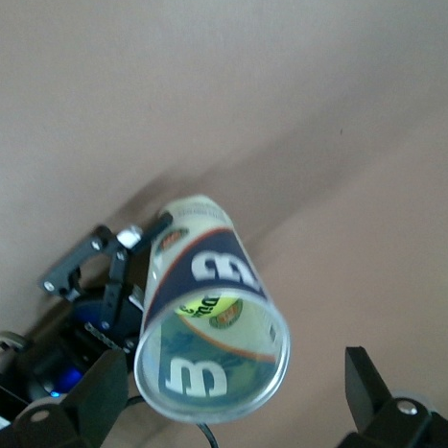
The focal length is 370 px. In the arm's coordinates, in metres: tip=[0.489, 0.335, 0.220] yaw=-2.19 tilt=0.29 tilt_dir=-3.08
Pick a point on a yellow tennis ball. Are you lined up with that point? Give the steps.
Yellow tennis ball: at (209, 311)
Going straight down, the gripper lands at: (206, 206)
Error right in the image ≈ -0.007 m
Error up in the image ≈ -0.019 m
Image right, in the arm's axes = (cos(yaw), sin(yaw)) = (cos(-2.19), sin(-2.19)) = (-0.580, -0.814)
Image up, in the arm's axes = (-sin(yaw), cos(yaw)) = (0.814, -0.580)
Move = error right * image right + error up * image up = -0.007 * (-0.580, -0.814) + (-0.019) * (0.814, -0.580) = (-0.011, 0.017) m
New position = tip + move = (0.489, 0.335) + (-0.011, 0.017) = (0.478, 0.352) m
Length of the move = sqrt((-0.011)^2 + 0.017^2) = 0.02025 m
Lined up (within 0.02 m)? 0.02025 >= 0.02, so no
